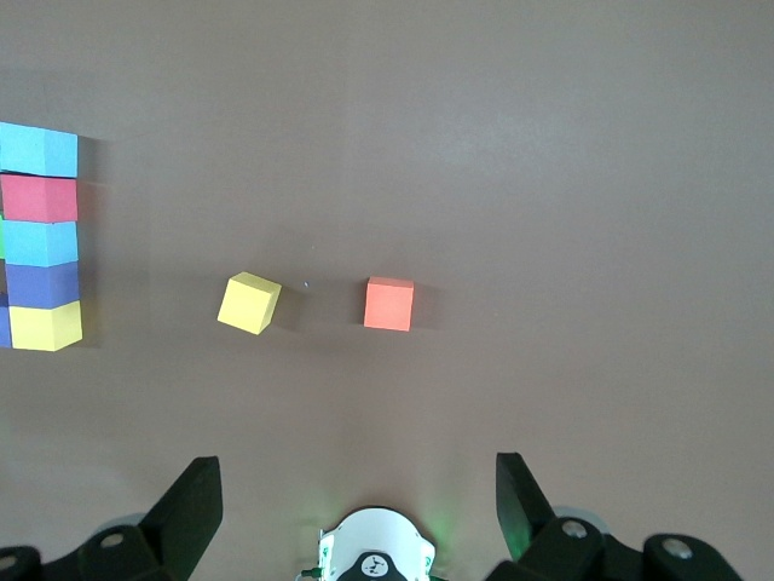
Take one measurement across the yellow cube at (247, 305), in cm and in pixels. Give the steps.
Real size ≈ 7.6 cm
Edge pixels: (240, 329), (257, 277)
Apparent size = √((257 − 240)² + (329 − 277)²) = 55 px
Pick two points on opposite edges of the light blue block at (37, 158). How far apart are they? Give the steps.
Real size ≈ 6.0 cm
Edge pixels: (35, 175), (41, 128)
Apparent size = √((41 − 35)² + (175 − 128)²) = 47 px
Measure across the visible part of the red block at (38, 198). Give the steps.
Real size ≈ 5.9 cm
Edge pixels: (36, 222), (40, 177)
Apparent size = √((40 − 36)² + (222 − 177)²) = 45 px
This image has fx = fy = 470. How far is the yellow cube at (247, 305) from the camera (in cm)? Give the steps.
Depth = focal length × real size / apparent size = 470 × 7.6 / 55 = 64.9 cm
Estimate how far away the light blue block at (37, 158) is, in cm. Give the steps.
Depth = focal length × real size / apparent size = 470 × 6.0 / 47 = 60.0 cm
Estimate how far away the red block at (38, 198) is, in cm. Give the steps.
Depth = focal length × real size / apparent size = 470 × 5.9 / 45 = 61.6 cm
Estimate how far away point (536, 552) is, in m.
0.099
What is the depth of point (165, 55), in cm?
62.6
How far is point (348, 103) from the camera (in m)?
0.631
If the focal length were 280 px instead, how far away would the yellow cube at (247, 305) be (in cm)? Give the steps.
Depth = focal length × real size / apparent size = 280 × 7.6 / 55 = 38.7 cm
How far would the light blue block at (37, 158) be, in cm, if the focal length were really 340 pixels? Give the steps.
Depth = focal length × real size / apparent size = 340 × 6.0 / 47 = 43.4 cm
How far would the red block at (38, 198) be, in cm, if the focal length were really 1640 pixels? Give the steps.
Depth = focal length × real size / apparent size = 1640 × 5.9 / 45 = 215.0 cm
